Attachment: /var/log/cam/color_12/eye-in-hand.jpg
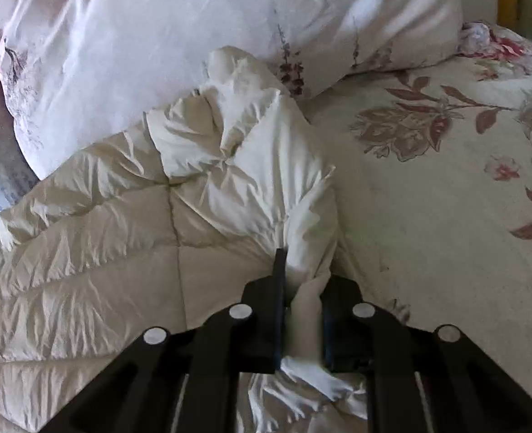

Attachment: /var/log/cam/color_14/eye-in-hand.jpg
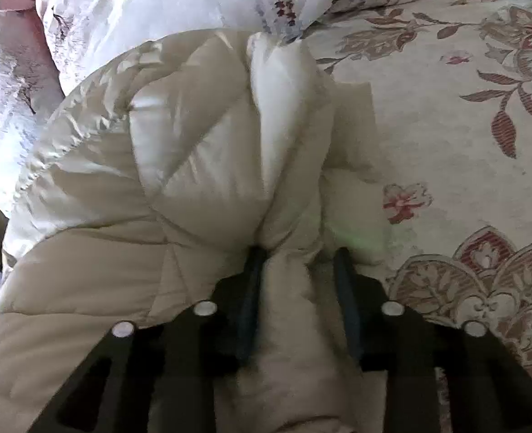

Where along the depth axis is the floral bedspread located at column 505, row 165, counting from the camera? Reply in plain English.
It's about 11.0 cm away.
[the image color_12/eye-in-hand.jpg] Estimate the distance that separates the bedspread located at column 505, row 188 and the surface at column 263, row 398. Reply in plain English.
That's roughly 18.3 cm.
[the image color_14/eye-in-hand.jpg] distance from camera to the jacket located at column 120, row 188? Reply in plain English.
11.3 cm, roughly.
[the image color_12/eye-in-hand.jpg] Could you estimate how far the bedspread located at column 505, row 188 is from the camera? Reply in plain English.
It's 12.8 cm away.
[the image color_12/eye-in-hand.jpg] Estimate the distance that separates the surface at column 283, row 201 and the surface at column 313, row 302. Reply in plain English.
About 4.9 cm apart.
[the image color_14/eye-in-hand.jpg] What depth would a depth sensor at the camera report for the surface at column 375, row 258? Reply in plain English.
The camera is 11.9 cm from the surface at column 375, row 258.
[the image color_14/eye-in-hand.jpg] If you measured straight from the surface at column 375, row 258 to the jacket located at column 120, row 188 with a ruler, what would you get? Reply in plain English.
It's about 11.8 cm.
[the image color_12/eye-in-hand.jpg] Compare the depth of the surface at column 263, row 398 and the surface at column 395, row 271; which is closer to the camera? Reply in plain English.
It's the surface at column 263, row 398.
